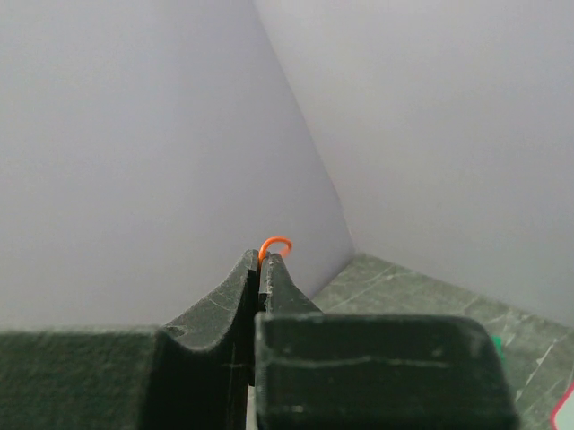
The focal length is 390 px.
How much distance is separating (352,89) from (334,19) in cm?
13.3

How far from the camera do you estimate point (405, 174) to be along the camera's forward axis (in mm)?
800

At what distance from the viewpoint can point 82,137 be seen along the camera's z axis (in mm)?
669

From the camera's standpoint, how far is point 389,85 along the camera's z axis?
70.0 centimetres

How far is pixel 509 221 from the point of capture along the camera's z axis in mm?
676

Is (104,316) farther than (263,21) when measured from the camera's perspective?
No

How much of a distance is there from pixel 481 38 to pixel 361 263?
25.71 inches

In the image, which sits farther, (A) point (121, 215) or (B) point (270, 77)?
(B) point (270, 77)

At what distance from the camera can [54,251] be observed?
2.212 ft

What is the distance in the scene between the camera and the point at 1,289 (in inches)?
25.07

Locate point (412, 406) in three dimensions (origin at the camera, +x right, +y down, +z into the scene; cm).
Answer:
(1.0, 1.5, 3.0)

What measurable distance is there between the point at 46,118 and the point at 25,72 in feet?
0.247

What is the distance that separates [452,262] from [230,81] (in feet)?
2.010

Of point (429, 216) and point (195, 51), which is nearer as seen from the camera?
point (195, 51)

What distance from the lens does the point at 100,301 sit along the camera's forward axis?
0.735 m

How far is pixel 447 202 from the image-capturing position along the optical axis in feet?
2.497

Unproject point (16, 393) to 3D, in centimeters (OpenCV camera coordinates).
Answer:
(-2.1, 1.4, 3.0)

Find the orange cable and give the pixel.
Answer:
(273, 240)
